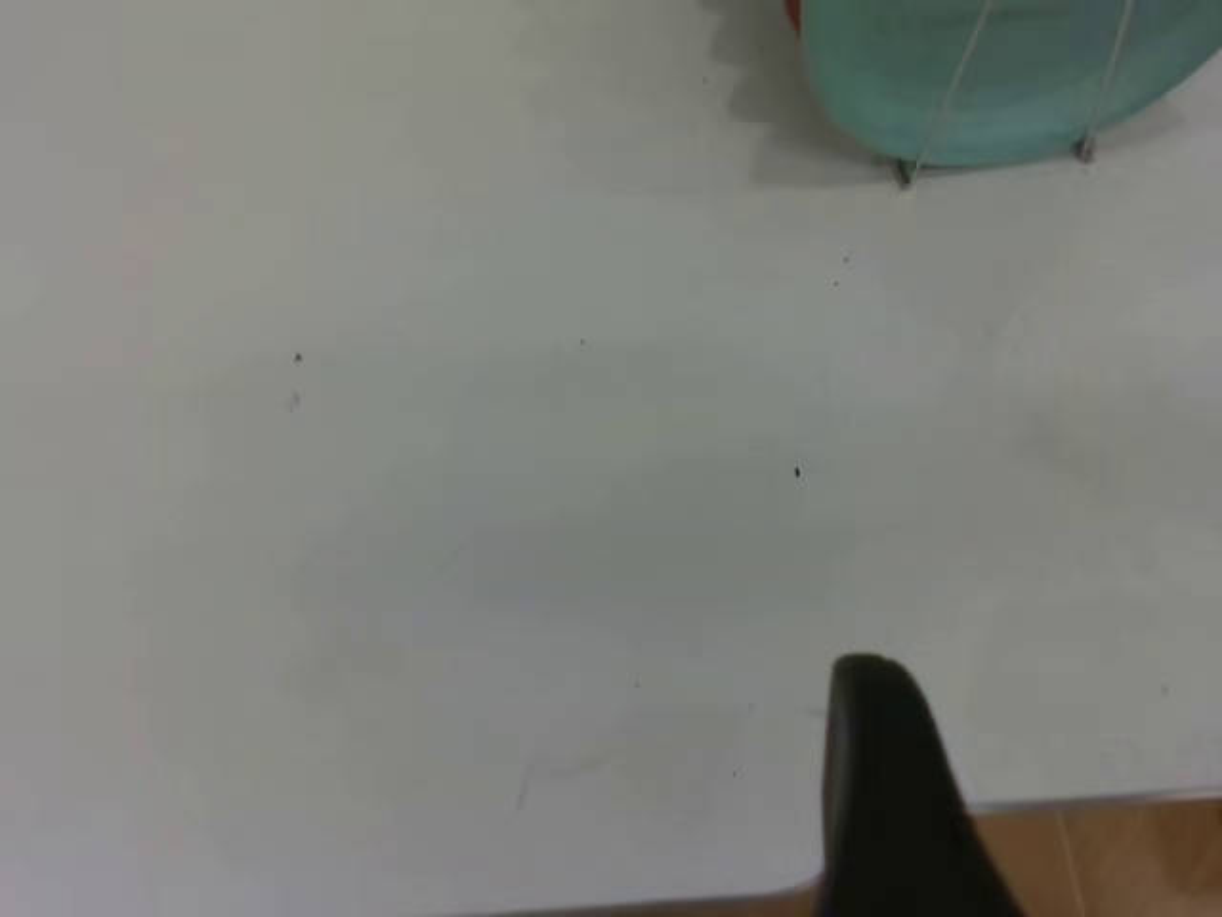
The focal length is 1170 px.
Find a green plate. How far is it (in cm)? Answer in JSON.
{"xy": [993, 77], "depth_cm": 49.2}
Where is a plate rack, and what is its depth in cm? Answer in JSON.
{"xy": [904, 172], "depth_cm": 53.4}
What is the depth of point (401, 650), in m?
0.44
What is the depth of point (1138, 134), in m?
0.54
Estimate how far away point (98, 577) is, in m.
0.46
